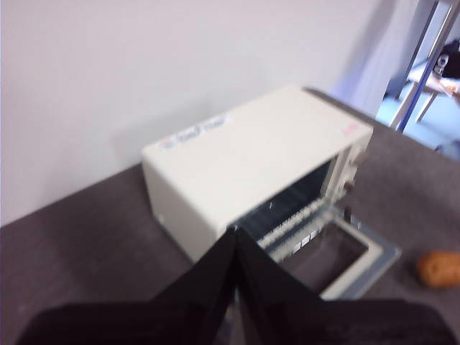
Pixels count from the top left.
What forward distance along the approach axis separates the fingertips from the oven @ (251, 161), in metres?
0.379 m

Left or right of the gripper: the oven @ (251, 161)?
right

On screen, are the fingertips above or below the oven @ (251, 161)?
below

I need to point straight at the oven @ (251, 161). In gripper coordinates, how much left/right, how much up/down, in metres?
0.025 m to the right, then 0.090 m down

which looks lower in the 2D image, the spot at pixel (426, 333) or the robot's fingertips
the spot at pixel (426, 333)

